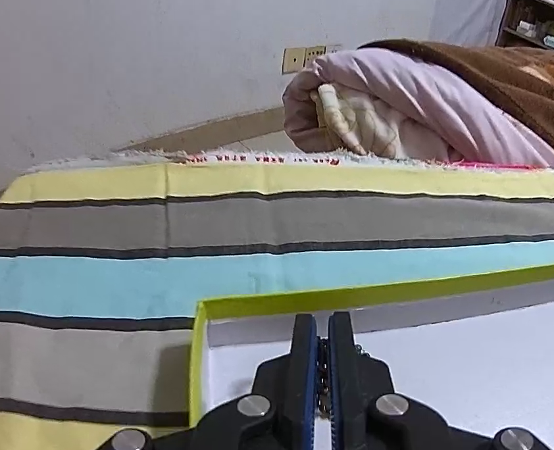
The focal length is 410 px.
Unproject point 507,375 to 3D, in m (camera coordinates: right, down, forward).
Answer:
(0.118, 0.080, 0.175)

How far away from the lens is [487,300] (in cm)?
19.9

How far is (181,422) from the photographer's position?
157 mm

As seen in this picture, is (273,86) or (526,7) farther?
(526,7)

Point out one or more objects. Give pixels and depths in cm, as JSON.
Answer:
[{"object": "striped cloth", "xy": [129, 281], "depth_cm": 21.4}]

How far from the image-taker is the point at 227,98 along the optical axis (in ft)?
4.167

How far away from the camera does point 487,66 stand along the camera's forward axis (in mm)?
570

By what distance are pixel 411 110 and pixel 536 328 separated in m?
0.398

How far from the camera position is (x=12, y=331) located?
17.8 centimetres

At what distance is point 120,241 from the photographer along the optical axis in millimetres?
238

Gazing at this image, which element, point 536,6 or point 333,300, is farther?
point 536,6

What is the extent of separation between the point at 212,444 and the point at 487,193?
31.0 centimetres

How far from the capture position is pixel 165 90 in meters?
1.134

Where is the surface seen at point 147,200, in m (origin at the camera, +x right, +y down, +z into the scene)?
(-0.089, -0.016, 0.268)

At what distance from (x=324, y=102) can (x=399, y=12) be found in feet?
3.854

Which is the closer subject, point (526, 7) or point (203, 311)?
point (203, 311)

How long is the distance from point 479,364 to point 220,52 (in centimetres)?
118.3

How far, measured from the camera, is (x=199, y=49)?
1.111 m
